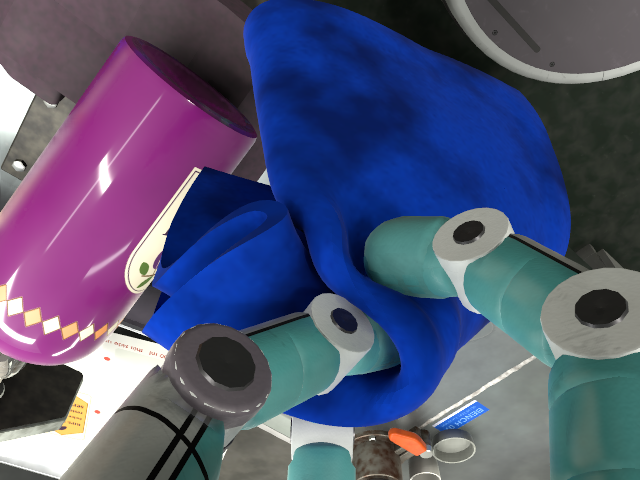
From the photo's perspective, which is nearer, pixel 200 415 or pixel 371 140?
pixel 200 415

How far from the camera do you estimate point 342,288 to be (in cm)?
10.0

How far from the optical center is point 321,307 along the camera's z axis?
9.7 cm

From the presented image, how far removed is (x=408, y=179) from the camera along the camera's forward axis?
0.426 ft

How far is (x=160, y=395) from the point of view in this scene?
0.067 m

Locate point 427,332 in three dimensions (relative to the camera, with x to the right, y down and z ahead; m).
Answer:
(0.019, 0.017, 0.098)

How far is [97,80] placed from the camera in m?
0.258

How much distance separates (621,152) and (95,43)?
4.146 feet

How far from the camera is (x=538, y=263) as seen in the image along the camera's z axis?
79 millimetres

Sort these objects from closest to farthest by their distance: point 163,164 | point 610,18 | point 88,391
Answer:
point 163,164, point 88,391, point 610,18

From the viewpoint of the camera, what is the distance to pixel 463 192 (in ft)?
0.454

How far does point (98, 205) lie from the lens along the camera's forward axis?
25.6 centimetres

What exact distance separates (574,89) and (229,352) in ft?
4.200

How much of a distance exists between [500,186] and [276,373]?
0.321 ft

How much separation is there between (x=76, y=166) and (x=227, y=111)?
8.5cm

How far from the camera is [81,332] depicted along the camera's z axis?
11.34 inches

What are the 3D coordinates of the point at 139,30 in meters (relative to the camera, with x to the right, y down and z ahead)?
(-0.100, -0.116, 0.298)

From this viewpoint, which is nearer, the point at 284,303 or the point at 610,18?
the point at 284,303

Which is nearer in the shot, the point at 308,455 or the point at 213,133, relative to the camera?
the point at 308,455

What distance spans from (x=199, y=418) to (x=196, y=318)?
3.5 centimetres

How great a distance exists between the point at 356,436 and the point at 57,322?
0.426 metres

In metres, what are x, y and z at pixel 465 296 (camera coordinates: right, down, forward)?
(0.026, 0.010, 0.095)

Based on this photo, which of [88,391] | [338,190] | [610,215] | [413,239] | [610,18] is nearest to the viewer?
[413,239]
